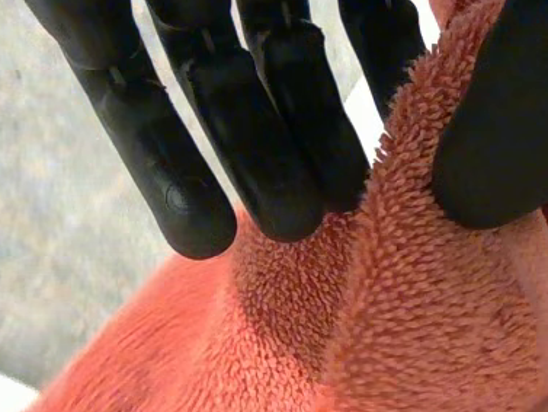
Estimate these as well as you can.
Operator: Tell me the distance between the camera and the spot at 150,239.
Robot: 0.483 metres
Operator: What distance is the spot at 111,220 from the camera at?
Robot: 0.475 metres
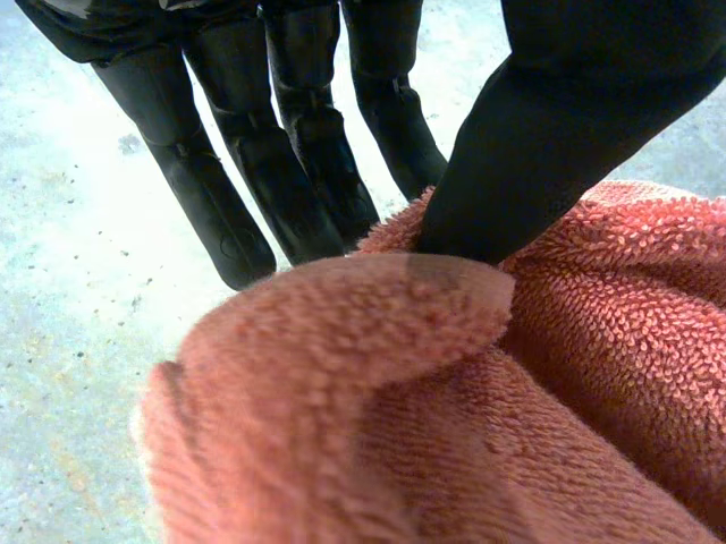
Operator: Tell me the distance between the camera and the spot at 18,407.
Robot: 0.597 metres
Operator: What distance is the spot at 34,381 from the camera at?
Robot: 0.613 metres
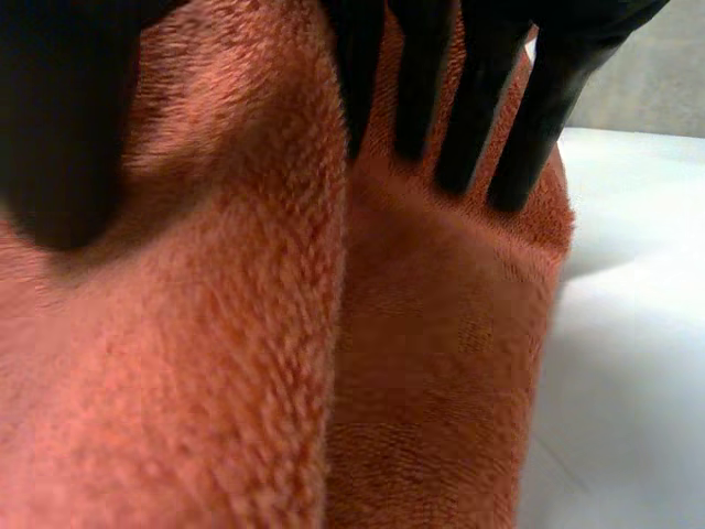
Operator: Tell me the distance between the camera and the spot at 650,152.
Robot: 0.510 metres
Operator: What distance is the spot at 658,46 from the camera at?
Robot: 0.601 metres
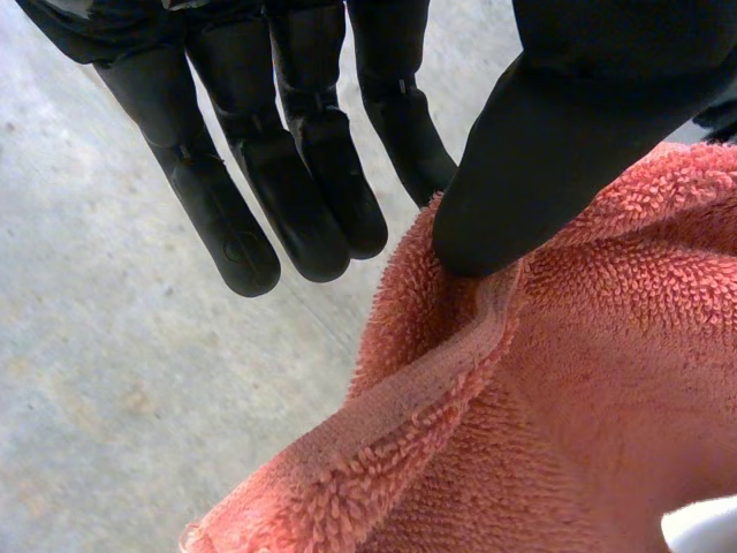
Operator: Tell me the distance between the camera and the spot at 28,166.
Robot: 0.588 metres
Operator: What distance is the spot at 131,459 from the camera at?
Robot: 0.544 metres
